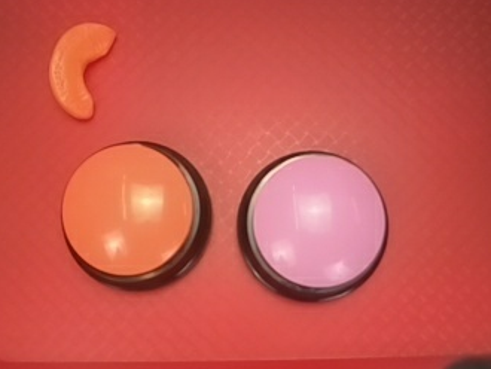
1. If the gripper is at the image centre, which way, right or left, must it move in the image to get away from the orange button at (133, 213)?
right
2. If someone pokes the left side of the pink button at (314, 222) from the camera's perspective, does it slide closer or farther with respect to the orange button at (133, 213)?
farther
